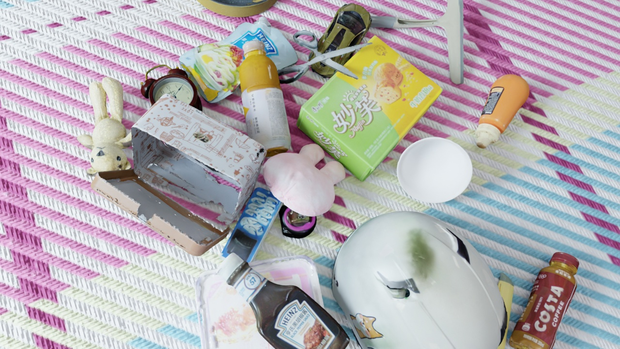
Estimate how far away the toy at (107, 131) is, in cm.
68.9
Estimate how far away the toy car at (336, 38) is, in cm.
81.0
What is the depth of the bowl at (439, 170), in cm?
74.4
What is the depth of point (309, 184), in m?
0.669
